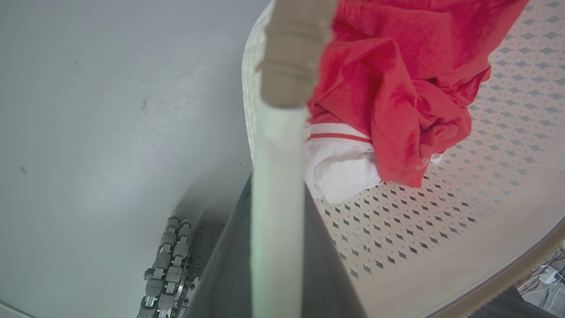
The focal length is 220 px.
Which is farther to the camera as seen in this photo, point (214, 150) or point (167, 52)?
point (214, 150)

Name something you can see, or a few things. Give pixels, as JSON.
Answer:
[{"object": "white cloth", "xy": [344, 169]}, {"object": "red garment", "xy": [397, 88]}]

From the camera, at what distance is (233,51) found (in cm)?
39.1

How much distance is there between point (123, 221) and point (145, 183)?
10.4cm

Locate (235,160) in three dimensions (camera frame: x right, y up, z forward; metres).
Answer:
(-0.099, -0.020, 0.463)

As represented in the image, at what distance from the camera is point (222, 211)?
493 mm

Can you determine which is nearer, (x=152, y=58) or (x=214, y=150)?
(x=152, y=58)

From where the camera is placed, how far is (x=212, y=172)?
45.8 centimetres

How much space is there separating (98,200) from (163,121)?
21.4 centimetres

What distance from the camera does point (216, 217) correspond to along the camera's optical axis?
19.47 inches

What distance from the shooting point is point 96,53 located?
1.143 ft

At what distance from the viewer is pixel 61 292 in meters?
0.47

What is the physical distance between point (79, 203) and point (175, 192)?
18.7cm

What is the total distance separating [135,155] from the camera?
41.3 centimetres

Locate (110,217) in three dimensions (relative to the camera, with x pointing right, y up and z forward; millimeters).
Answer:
(-358, -139, 440)

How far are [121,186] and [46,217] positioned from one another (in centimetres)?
16.9

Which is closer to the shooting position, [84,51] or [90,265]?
[84,51]

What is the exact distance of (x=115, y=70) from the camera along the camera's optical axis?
1.186ft
